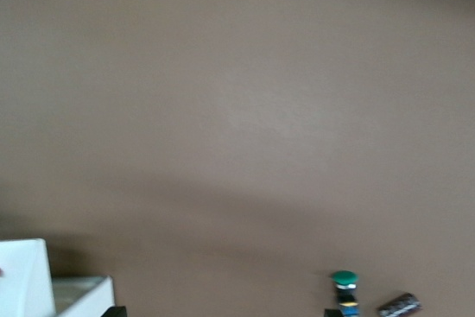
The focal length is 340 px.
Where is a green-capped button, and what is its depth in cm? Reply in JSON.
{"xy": [344, 276], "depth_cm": 53.9}
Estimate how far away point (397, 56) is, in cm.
51.2
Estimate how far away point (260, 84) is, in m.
0.526
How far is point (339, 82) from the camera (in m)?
0.521
